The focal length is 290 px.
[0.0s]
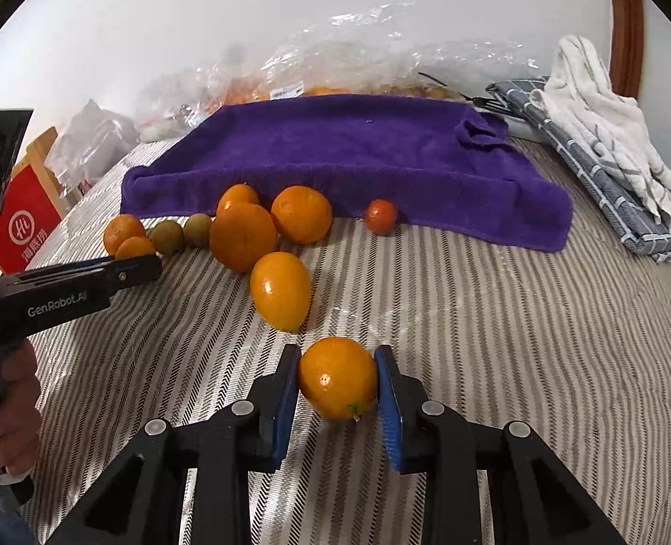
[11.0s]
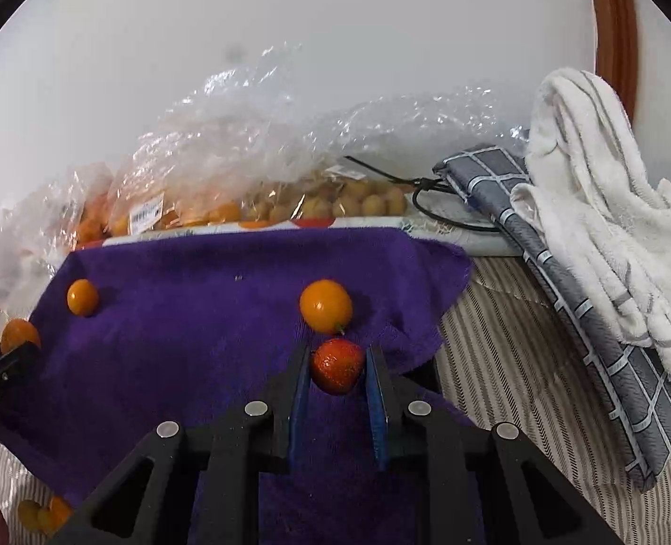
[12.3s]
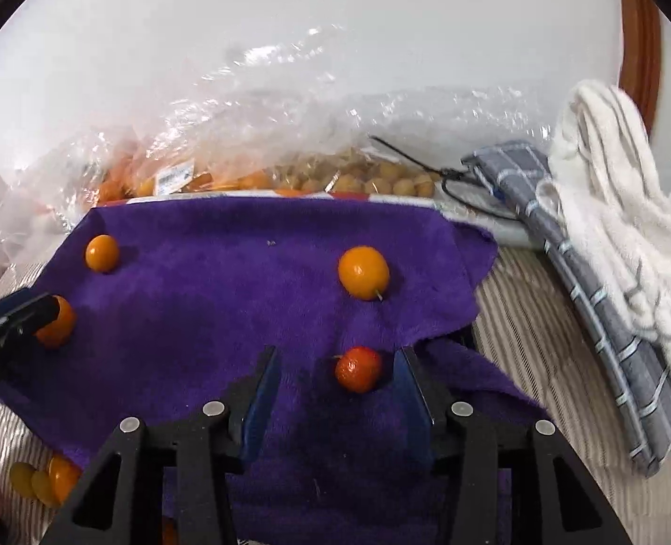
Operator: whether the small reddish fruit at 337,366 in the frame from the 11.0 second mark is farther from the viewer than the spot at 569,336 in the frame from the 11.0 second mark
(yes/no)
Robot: No.
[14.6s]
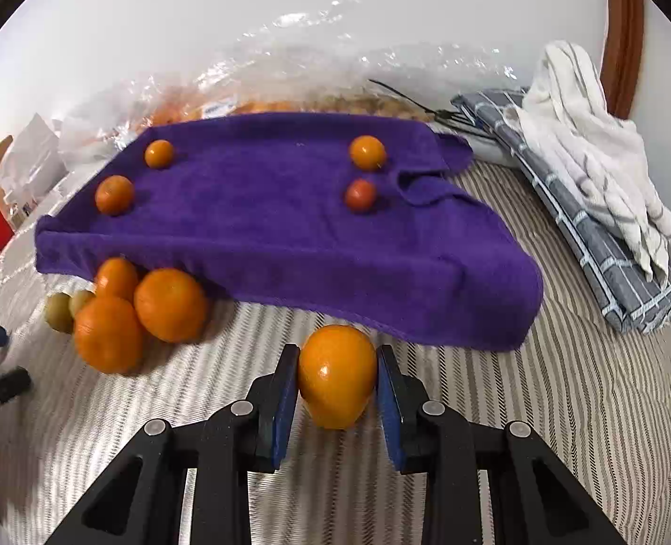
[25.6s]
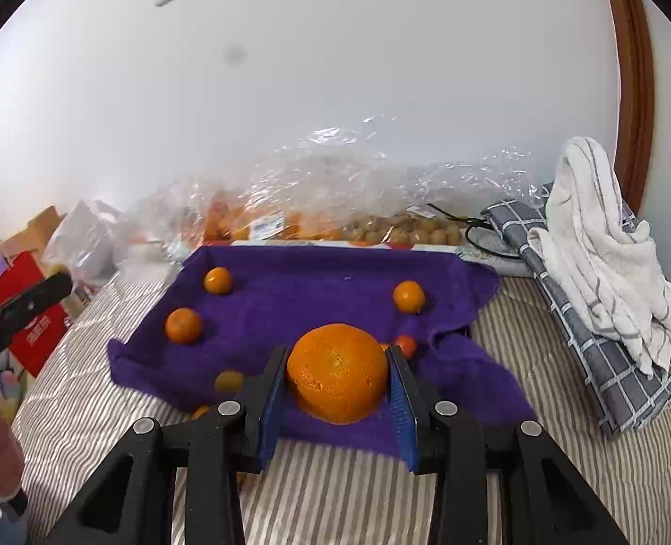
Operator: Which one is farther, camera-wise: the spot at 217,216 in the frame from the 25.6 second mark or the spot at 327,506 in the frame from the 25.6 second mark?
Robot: spot at 217,216 in the frame from the 25.6 second mark
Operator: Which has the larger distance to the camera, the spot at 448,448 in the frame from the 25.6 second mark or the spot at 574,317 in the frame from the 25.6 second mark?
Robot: spot at 574,317 in the frame from the 25.6 second mark
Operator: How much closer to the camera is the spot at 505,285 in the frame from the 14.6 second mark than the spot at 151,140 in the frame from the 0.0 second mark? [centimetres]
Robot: 29.3
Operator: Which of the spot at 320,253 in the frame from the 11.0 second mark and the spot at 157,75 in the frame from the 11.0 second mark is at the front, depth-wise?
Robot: spot at 320,253 in the frame from the 11.0 second mark
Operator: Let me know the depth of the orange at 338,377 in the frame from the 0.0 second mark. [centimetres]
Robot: 9.6
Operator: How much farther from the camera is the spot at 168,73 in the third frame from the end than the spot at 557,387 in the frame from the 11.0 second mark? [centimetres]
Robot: 13.2
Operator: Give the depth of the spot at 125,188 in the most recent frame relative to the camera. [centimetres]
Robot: 53.5
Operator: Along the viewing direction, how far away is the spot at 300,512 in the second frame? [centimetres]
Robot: 9.9
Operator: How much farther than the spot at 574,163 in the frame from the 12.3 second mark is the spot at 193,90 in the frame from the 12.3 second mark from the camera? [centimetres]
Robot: 8.1
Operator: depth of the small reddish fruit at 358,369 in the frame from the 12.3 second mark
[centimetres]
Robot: 12.8
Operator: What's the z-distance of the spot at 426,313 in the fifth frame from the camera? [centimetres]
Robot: 27.8
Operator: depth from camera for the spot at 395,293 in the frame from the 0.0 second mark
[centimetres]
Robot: 15.9
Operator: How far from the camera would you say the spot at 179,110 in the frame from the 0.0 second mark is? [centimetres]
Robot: 38.3
